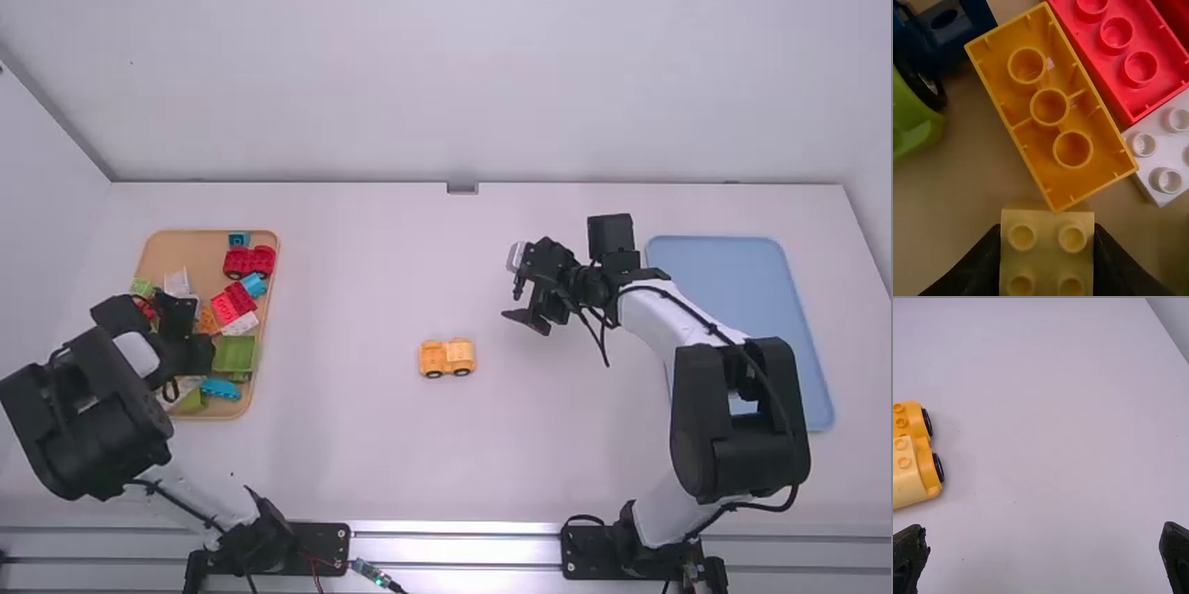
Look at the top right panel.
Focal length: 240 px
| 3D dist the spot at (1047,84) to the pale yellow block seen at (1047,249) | 5.8 centimetres. |
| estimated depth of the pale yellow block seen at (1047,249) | 8.1 centimetres. |
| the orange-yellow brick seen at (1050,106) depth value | 8.7 centimetres. |
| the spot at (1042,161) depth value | 8.3 centimetres. |
